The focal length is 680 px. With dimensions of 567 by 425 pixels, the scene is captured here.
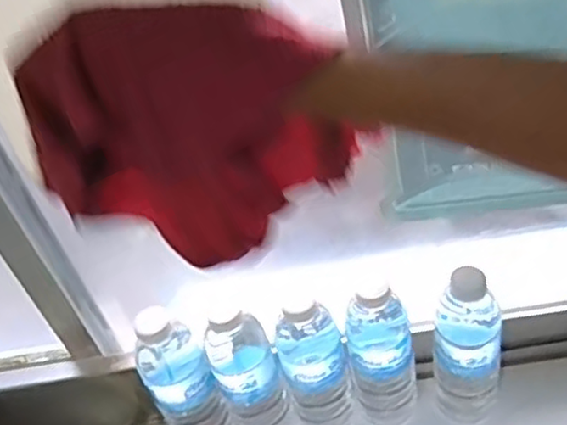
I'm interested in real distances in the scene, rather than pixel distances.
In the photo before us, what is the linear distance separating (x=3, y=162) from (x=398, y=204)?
1.035ft

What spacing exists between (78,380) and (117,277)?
111 millimetres

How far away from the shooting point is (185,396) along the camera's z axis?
2.037ft

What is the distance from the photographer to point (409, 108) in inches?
15.43

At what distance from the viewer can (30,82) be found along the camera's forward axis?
45.0 centimetres

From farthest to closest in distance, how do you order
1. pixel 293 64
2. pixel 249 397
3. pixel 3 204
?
pixel 249 397, pixel 3 204, pixel 293 64

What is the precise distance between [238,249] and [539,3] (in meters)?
0.289

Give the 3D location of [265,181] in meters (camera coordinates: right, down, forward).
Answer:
(-0.014, -0.025, 0.527)

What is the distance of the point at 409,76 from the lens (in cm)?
38.5

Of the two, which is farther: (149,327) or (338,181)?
(149,327)

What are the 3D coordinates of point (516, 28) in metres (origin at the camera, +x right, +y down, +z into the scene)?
(0.157, -0.124, 0.447)

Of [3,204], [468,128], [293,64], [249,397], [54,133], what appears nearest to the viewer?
[468,128]

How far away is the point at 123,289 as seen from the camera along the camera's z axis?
2.342 feet

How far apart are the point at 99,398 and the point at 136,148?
295 mm

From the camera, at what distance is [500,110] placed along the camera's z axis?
361 millimetres

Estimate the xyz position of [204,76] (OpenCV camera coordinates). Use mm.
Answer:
(-52, -89, 442)

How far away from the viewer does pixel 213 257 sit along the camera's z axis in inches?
21.50

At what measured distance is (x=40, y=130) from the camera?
1.557 feet

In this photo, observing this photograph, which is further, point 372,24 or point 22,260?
point 22,260

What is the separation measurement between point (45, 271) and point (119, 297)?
0.134m

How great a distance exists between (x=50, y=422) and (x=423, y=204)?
1.377ft

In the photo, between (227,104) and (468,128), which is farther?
(227,104)

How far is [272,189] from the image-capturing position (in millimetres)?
529
